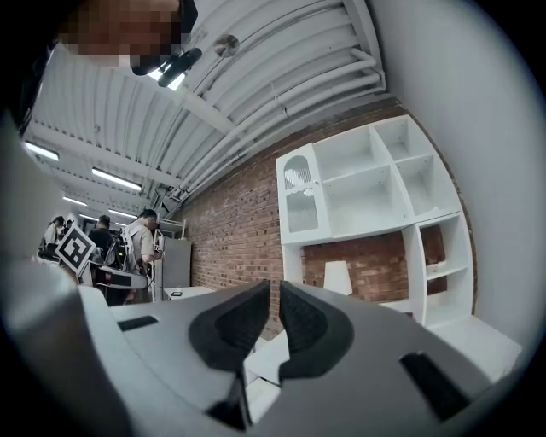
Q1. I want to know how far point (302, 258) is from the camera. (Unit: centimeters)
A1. approximately 100.5 cm

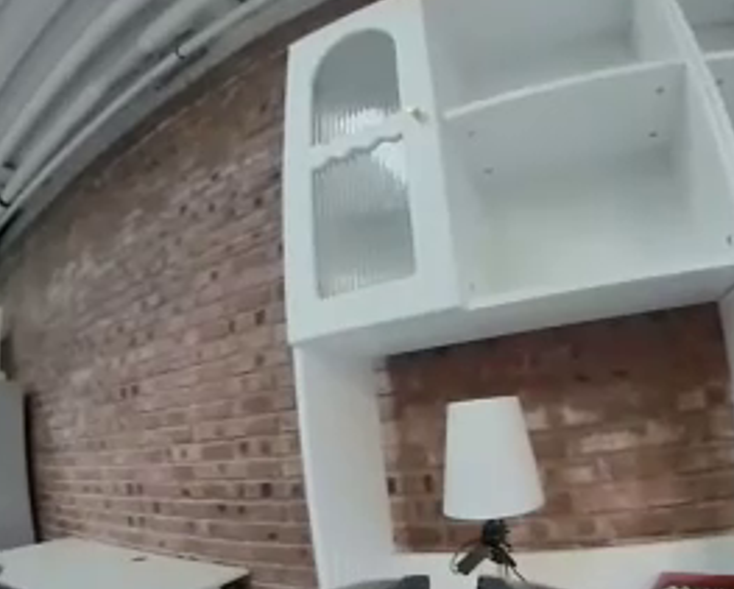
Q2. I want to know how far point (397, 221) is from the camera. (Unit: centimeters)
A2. approximately 65.2 cm

